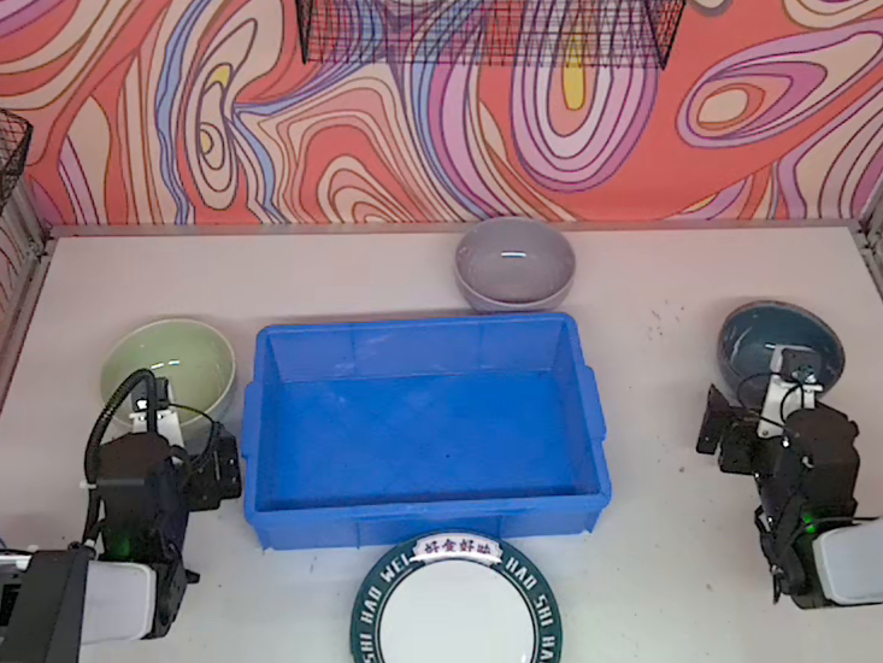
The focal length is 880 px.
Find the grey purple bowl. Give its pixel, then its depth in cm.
(518, 263), 115.8 cm
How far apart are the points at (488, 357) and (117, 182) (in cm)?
57.3
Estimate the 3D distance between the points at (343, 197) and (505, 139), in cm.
24.0
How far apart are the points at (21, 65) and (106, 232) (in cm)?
27.4
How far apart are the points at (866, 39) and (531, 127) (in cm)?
41.5
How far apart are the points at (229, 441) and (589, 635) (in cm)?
40.6
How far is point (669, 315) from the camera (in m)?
1.147
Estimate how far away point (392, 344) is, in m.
1.049
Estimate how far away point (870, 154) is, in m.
1.214
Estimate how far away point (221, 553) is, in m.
0.939
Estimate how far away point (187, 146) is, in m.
1.179
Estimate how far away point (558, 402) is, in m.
1.070
